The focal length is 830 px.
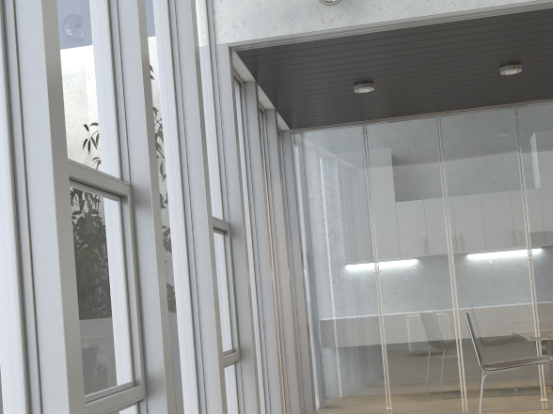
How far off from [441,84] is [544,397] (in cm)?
289

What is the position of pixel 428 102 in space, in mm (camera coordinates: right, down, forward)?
(1279, -875, 7158)

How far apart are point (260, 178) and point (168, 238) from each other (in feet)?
7.26

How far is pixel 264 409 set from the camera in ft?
18.8

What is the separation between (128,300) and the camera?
312 centimetres

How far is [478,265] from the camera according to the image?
7450 mm

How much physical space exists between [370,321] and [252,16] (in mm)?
3393

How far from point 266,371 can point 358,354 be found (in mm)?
1923

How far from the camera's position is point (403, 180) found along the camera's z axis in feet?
25.0

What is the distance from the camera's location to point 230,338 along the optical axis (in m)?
4.87

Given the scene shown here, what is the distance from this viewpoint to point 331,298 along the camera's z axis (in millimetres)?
7614

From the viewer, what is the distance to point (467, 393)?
736cm

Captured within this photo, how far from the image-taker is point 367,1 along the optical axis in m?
5.01

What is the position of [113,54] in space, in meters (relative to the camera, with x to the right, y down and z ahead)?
(-0.63, -0.59, 3.26)

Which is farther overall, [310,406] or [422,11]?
[310,406]

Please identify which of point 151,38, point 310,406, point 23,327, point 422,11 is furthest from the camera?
point 310,406

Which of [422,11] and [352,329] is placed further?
[352,329]

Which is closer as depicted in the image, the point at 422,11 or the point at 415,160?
the point at 422,11

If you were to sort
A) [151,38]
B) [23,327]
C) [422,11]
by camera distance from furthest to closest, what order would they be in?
[422,11]
[151,38]
[23,327]

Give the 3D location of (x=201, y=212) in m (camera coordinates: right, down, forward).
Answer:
(-0.37, 0.03, 4.09)

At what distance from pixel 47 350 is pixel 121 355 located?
78 cm

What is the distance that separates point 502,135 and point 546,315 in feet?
5.36

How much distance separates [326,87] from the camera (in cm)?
636
